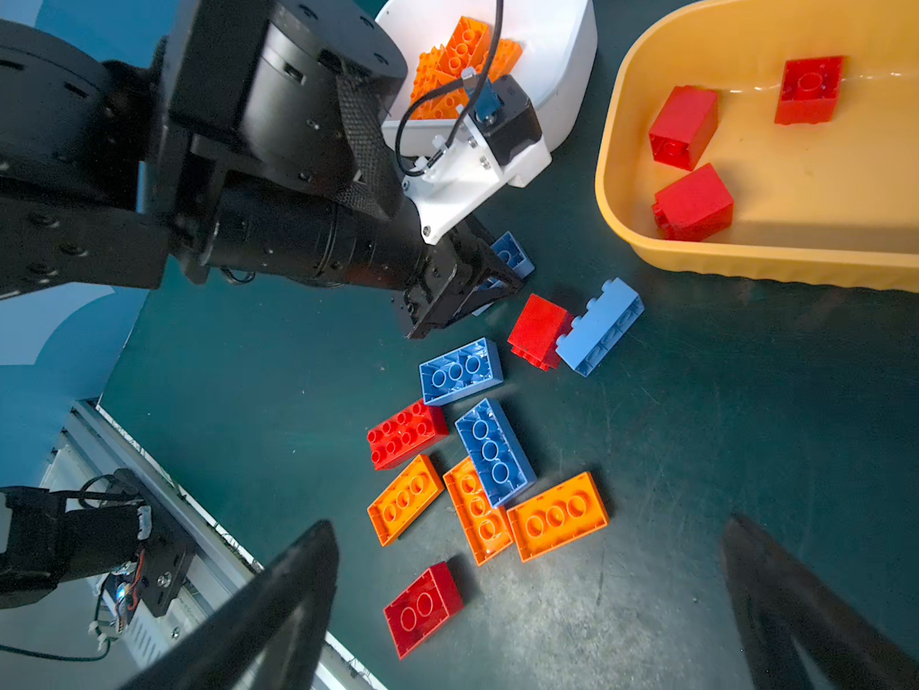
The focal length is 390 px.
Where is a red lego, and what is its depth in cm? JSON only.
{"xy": [811, 77], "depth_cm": 26.0}
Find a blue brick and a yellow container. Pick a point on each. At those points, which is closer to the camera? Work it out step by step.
Blue brick: at (616, 310), depth ≈ 26.2 cm
Yellow container: at (918, 195), depth ≈ 23.5 cm
Depths: 23.5 < 26.2
Closer: yellow container
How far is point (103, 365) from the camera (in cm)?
60.2
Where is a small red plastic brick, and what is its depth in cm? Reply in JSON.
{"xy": [428, 602], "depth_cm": 27.7}
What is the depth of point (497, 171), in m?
0.221
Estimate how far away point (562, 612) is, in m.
0.255
